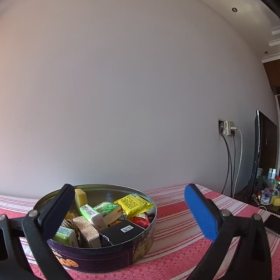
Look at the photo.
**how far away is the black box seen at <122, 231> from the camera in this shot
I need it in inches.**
6.2 inches

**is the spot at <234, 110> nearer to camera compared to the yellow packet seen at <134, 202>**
nope

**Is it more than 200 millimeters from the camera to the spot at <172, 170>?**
yep

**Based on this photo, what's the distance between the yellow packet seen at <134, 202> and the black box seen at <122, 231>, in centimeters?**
9.6 centimeters

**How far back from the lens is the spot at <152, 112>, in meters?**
0.463 meters

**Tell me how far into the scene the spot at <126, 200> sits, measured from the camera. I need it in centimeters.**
26.8 centimeters

